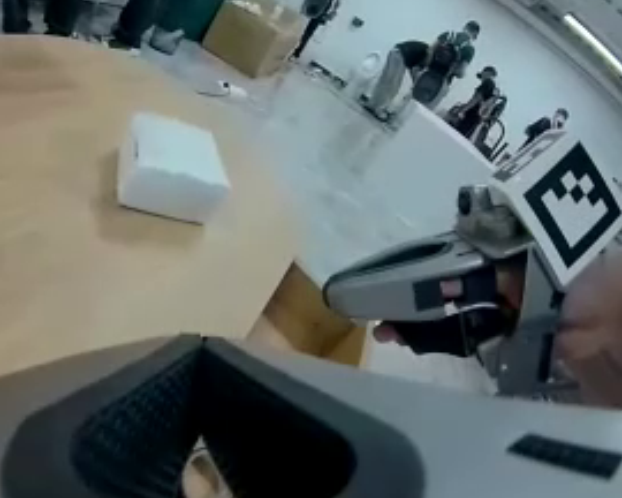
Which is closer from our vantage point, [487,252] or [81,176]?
[487,252]

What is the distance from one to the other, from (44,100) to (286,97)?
105.39 inches

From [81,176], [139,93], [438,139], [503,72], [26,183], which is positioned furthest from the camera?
[503,72]

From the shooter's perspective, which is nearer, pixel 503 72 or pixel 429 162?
pixel 429 162

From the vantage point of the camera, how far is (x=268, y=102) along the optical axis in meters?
2.339

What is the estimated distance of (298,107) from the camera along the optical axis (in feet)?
8.928

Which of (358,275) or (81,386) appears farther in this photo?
(358,275)

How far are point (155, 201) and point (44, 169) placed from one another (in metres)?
0.103

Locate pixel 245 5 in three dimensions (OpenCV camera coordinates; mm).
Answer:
(-415, -1896, 2298)

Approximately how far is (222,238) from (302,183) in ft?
4.577

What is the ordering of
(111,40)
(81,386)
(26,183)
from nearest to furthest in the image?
(81,386) → (26,183) → (111,40)

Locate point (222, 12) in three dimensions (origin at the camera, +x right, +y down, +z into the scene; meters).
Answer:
(-0.608, -1.864, 2.300)

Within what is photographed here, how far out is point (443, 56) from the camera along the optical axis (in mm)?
3732

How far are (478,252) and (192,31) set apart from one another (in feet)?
9.531

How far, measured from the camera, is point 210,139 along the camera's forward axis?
33.8 centimetres

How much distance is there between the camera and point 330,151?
7.698 feet

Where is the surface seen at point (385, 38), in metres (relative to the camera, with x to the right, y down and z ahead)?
(1.273, -3.027, 4.745)

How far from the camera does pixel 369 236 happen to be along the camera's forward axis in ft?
5.675

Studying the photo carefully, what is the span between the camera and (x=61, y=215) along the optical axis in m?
0.218

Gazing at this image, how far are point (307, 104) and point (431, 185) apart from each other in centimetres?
143.0

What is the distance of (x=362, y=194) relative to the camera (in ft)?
6.893

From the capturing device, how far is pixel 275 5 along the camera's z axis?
2.505m

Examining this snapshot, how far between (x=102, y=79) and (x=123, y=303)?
35.5cm
